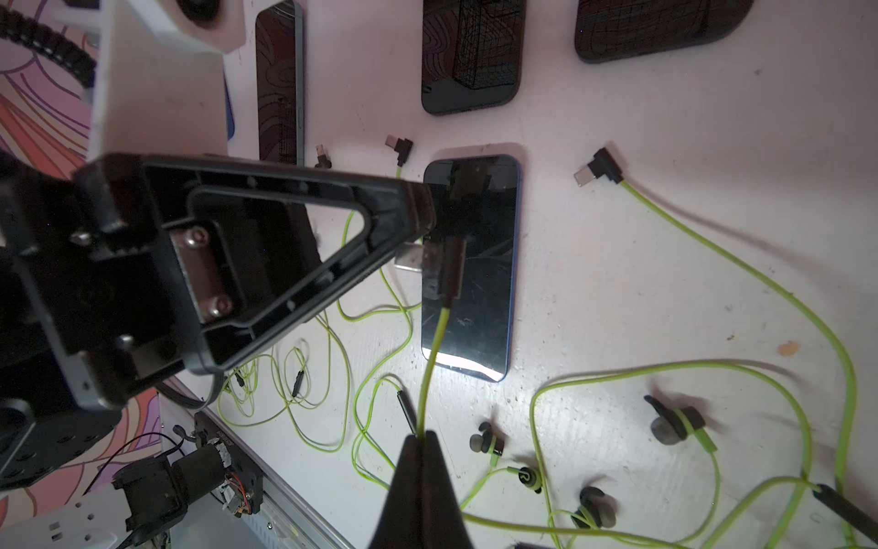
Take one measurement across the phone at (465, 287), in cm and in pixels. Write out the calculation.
True size ≈ 15.0 cm
Opposite edges: (461, 372), (473, 157)
Apparent size = sqrt((473 - 461)^2 + (372 - 157)^2) = 215 px
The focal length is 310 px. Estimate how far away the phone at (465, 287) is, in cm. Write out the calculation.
Distance = focal length * true size / apparent size = 310 * 15.0 / 215 = 21.6 cm
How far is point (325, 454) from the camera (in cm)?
36.1
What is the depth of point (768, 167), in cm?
14.5
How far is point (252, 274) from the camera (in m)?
0.109
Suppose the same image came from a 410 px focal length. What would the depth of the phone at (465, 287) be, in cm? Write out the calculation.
Distance = focal length * true size / apparent size = 410 * 15.0 / 215 = 28.6 cm
